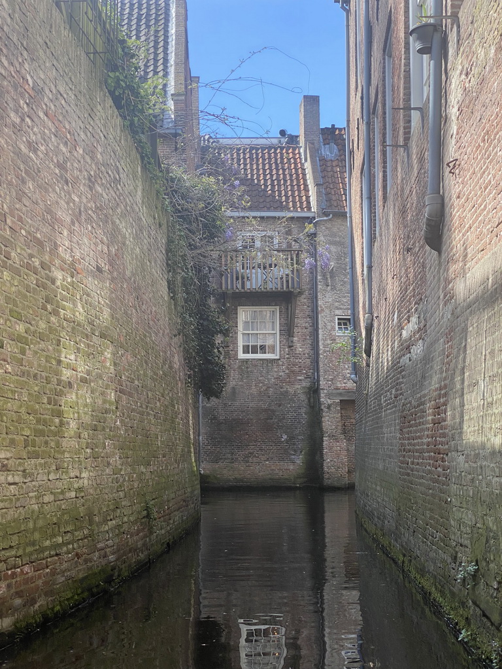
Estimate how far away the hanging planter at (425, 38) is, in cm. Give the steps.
Endpoints: (423, 22), (423, 55)
Physical span: about 29.8 cm
Span in pixels = 55 - 22 = 33 px
Focal length: about 770 px
Distance from the camera = focal length * physical span / span in pixels = 770 * 29.8 / 33 = 695.3 cm
